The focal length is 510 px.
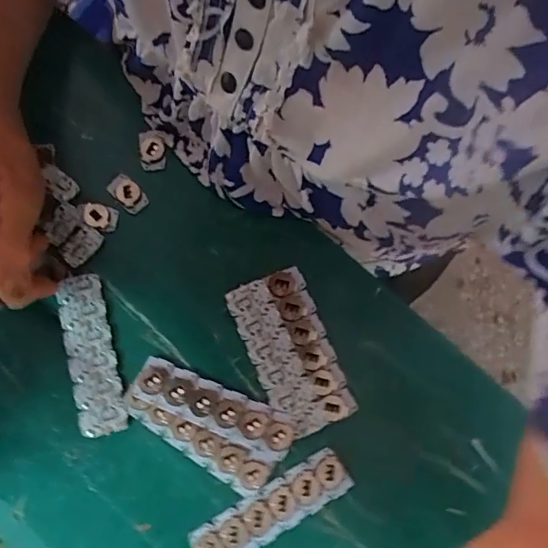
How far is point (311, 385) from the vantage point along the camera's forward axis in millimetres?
339

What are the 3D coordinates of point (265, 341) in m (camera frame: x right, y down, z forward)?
(-0.006, 0.046, 0.345)

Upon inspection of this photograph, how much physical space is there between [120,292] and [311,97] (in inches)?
7.11

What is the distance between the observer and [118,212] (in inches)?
14.45

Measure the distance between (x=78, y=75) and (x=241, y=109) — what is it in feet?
0.670

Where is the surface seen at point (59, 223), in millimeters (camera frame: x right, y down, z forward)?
(-153, -36, 361)

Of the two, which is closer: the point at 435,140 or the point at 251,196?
the point at 435,140

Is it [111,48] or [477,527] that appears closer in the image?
[477,527]

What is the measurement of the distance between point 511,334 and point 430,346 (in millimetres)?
892

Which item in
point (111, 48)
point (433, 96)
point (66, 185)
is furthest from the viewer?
point (111, 48)

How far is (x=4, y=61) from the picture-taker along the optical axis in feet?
1.116

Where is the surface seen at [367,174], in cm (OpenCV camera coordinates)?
(5.1, -5.5, 28.8)

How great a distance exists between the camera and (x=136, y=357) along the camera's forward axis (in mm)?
344

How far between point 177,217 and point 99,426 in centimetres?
15.5

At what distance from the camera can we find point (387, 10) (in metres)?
0.227

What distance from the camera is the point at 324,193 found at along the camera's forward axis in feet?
1.062

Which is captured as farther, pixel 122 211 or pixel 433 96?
pixel 122 211

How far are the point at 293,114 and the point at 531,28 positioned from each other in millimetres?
137

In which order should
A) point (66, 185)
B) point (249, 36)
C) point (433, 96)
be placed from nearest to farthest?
point (433, 96), point (249, 36), point (66, 185)

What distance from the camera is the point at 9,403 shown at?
1.084 feet

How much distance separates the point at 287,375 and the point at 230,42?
20.6cm

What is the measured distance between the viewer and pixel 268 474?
32.4cm

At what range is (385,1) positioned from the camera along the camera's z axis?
22.3 cm
